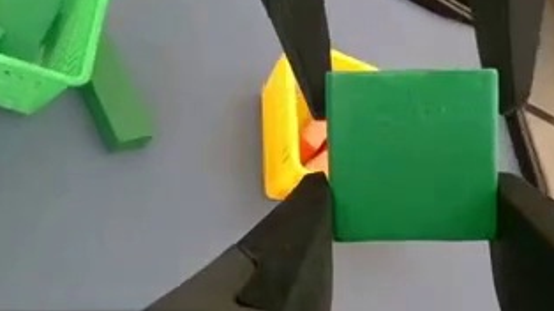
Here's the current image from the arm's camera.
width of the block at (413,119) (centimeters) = 2.8
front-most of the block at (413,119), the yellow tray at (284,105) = block
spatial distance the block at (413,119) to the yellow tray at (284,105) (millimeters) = 282
